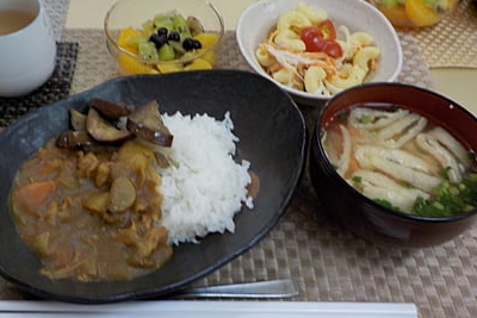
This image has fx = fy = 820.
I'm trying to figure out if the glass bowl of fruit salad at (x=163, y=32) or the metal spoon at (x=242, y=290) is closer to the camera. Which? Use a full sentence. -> Comparing the glass bowl of fruit salad at (x=163, y=32) with the metal spoon at (x=242, y=290), the nearer to the camera is the metal spoon.
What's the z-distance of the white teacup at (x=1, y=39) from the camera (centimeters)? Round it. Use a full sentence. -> The white teacup at (x=1, y=39) appears at a camera distance of 60 centimeters.
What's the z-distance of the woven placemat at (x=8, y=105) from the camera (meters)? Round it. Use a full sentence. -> Measured from the camera, the woven placemat at (x=8, y=105) is 0.66 meters away.
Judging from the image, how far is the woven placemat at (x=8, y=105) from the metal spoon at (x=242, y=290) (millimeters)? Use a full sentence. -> The Euclidean distance from the woven placemat at (x=8, y=105) to the metal spoon at (x=242, y=290) measures 250 millimeters.
